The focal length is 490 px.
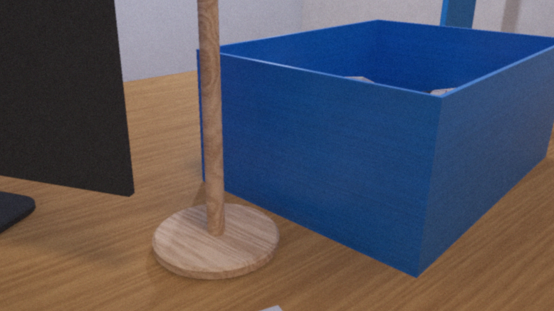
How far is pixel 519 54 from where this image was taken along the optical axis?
708 millimetres

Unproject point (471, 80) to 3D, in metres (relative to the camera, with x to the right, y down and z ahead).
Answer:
(0.300, -0.117, 0.764)

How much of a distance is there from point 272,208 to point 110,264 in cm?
18.5

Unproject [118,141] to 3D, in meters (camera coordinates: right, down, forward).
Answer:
(-0.128, -0.011, 0.392)

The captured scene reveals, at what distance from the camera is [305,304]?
41.4 cm

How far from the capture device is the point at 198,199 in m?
0.587

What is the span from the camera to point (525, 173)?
659 mm

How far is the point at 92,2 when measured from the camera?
0.354 metres

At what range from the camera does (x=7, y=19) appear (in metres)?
0.381

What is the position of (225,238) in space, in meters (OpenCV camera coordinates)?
(-0.051, 0.082, 0.481)

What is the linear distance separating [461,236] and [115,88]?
0.373 meters

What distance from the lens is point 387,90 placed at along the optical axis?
16.39 inches

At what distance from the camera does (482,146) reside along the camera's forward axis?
0.494 metres

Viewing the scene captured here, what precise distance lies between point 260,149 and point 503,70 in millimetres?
257

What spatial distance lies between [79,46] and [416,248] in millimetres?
330

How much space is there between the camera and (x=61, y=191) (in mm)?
600

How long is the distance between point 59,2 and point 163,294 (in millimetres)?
251
